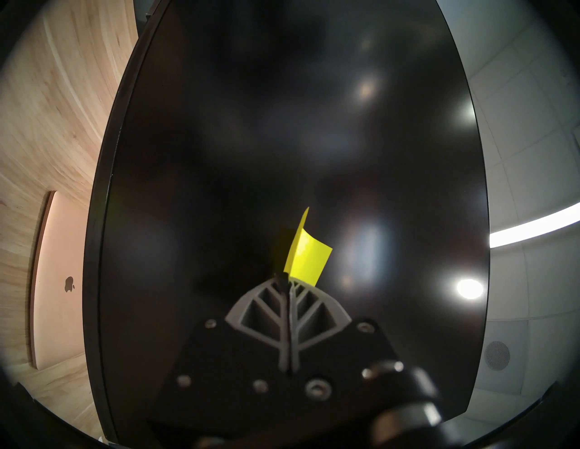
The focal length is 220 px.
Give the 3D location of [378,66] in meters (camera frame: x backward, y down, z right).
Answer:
(-0.194, -0.148, 0.089)

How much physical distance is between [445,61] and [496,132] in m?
2.067

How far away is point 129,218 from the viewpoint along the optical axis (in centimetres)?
14.3

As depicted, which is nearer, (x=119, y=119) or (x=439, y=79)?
(x=119, y=119)

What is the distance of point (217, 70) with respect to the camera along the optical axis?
0.165m

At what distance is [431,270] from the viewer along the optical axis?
0.180 meters

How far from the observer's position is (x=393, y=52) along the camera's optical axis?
0.200m

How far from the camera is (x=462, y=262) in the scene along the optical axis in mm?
187

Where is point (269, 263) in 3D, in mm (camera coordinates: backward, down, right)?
(-157, 31, -13)

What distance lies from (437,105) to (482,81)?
2414 millimetres

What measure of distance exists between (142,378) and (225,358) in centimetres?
13.6

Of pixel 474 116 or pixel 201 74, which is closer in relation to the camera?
pixel 201 74

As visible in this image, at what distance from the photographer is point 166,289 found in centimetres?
14.2

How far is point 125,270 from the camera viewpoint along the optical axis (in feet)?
0.454

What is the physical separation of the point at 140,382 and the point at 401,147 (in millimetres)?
281

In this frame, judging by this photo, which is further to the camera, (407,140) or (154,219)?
(407,140)

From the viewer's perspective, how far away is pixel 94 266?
0.134 meters

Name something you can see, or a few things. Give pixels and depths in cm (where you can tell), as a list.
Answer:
- note (305, 254)
- dark screen (282, 125): 17.0 cm
